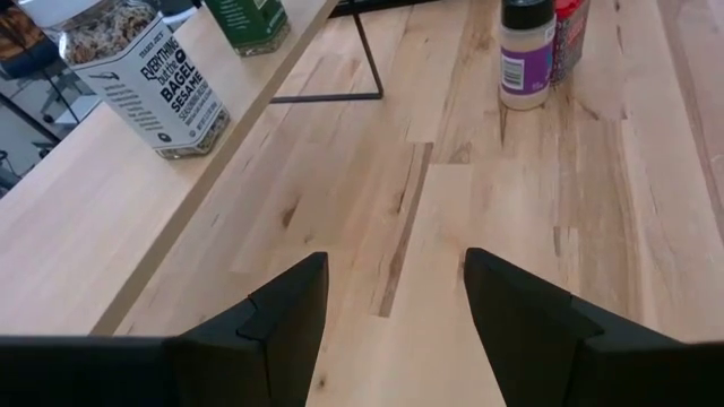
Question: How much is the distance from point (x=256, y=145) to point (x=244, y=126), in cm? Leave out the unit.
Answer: 24.0

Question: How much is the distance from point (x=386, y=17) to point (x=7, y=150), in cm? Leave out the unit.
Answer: 313.0

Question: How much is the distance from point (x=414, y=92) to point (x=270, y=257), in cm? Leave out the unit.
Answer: 26.6

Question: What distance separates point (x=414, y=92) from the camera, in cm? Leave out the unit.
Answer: 45.9

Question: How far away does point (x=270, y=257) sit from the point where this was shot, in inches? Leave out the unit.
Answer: 14.4

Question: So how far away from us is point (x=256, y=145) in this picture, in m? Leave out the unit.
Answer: 0.491

